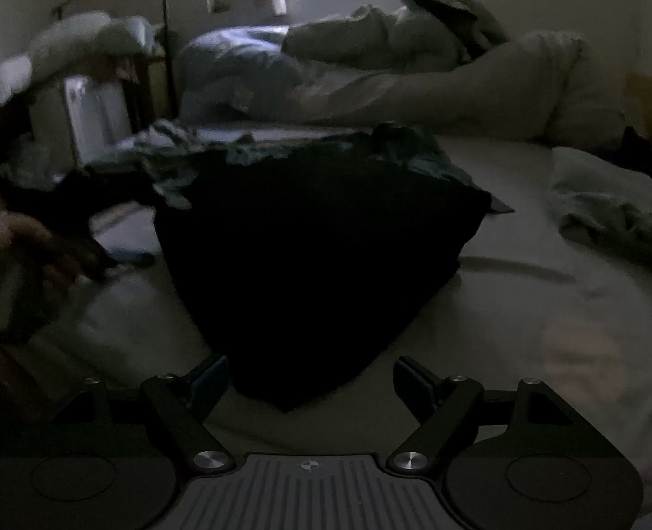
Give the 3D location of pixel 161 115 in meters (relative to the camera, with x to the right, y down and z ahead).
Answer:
(-0.773, -0.721, 1.374)

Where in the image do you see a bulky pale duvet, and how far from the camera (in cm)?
(428, 85), 74.8 cm

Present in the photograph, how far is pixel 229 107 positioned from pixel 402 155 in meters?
0.655

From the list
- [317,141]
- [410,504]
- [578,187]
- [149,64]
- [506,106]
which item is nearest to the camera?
[410,504]

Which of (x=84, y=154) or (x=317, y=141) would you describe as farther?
(x=84, y=154)

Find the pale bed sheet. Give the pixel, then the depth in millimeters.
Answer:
(519, 320), 275 millimeters

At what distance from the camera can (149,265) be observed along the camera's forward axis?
343mm

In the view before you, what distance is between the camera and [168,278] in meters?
0.326

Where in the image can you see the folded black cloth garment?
(315,266)

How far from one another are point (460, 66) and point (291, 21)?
0.906 meters

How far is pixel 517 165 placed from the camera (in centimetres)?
62.9

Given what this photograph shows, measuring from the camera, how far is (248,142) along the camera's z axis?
2.158 ft

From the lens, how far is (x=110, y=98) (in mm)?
1075

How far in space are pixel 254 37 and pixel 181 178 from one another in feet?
2.631

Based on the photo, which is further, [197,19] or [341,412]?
[197,19]

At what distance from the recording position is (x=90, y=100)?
3.226ft

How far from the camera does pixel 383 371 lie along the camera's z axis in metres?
0.244

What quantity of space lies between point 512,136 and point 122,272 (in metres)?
0.950

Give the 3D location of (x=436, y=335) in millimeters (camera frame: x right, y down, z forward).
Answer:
(92, 58, 268)

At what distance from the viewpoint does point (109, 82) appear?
3.418 feet
